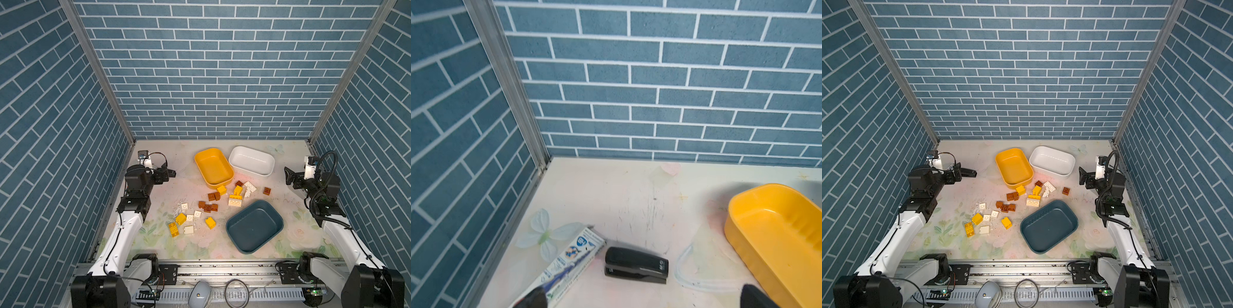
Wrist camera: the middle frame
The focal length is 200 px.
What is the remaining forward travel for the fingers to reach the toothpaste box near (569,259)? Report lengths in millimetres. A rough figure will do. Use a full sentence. Looking down the gripper's axis, the fingertips are behind the toothpaste box near (569,259) by 180 mm.
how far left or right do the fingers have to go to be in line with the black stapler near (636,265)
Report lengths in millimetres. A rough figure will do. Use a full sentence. Compared with the fingertips, the black stapler near (636,265) sits off to the side by 8 mm left.
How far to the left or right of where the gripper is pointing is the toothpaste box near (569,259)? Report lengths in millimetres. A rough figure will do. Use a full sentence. The side-to-side move that centers the gripper on the toothpaste box near (569,259) is 120 mm left.
